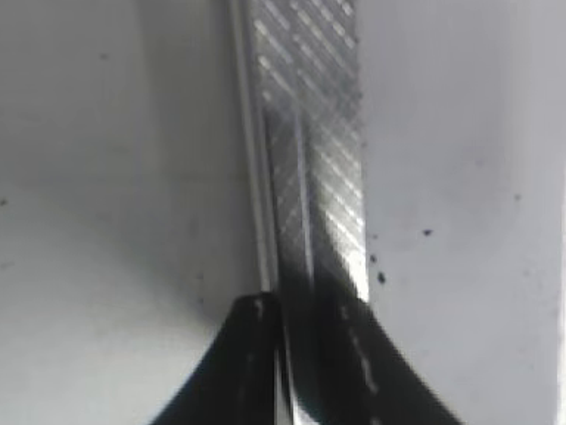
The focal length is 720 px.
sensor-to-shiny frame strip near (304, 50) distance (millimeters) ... 98
